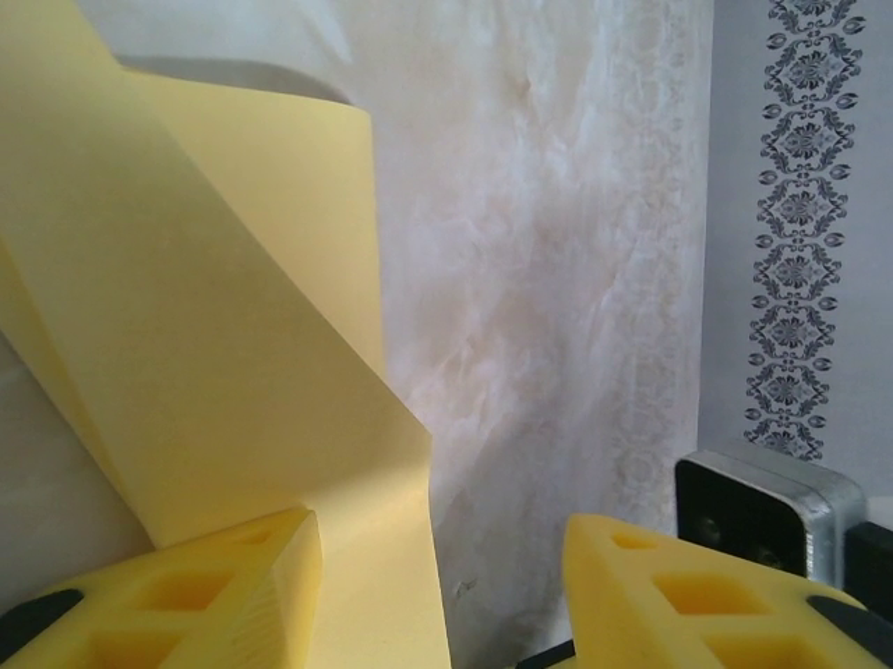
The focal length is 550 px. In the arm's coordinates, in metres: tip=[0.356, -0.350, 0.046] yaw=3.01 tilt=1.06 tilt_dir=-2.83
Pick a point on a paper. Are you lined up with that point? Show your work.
Paper: pixel (225, 407)
Where the gripper would land if lowered vertically: (347, 513)
Gap right in the image ≈ -0.024 m
Gap up in the image ≈ 0.024 m
Image right, in the arm's axes = (cos(yaw), sin(yaw)) = (cos(3.01), sin(3.01)) = (-0.991, 0.131)
Image up, in the arm's axes = (-sin(yaw), cos(yaw)) = (-0.131, -0.991)
Move = gap right * image right + gap up * image up = -0.024 * (-0.991, 0.131) + 0.024 * (-0.131, -0.991) = (0.021, -0.027) m
Goal = tip + move = (0.356, -0.350) + (0.021, -0.027) = (0.377, -0.377) m
Length of the move = sqrt(0.021^2 + (-0.027)^2) = 0.034 m
Lined up (within 0.02 m)? 0.034 >= 0.02, so no
